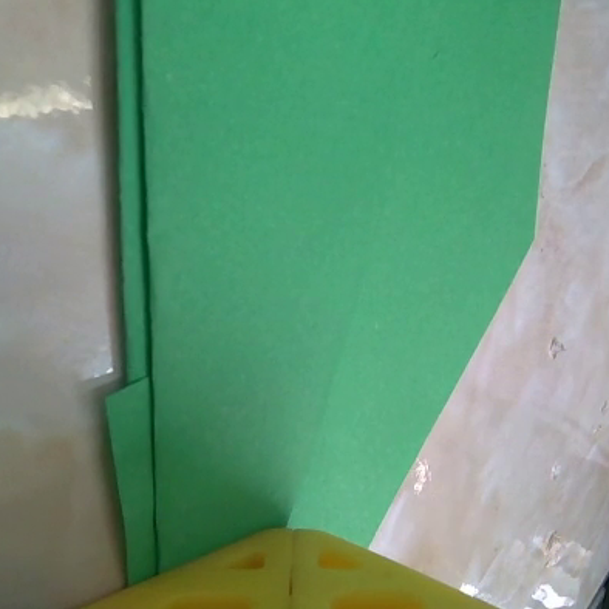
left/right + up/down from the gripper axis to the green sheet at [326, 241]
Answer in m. 0.004 m to the right, 0.049 m up.
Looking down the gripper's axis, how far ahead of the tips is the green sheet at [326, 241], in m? 0.006 m.
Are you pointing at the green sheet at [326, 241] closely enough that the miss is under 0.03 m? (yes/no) No.
